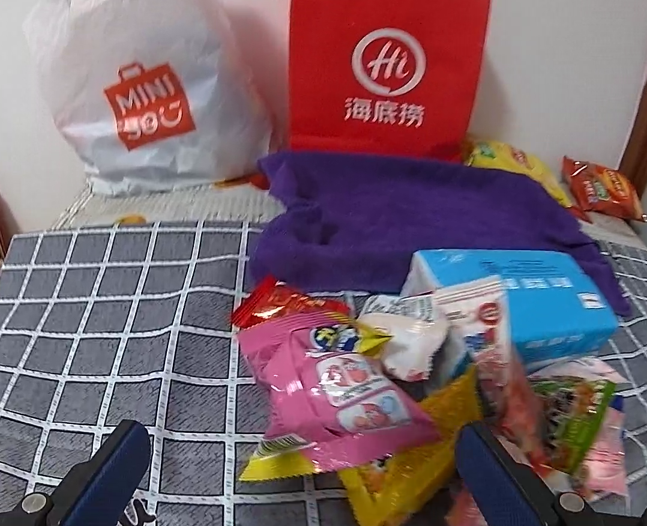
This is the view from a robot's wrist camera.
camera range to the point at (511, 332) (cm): 19.5
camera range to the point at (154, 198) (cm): 40.5
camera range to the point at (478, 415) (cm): 16.1
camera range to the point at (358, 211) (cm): 38.7
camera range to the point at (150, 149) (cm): 37.6
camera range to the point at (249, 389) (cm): 21.3
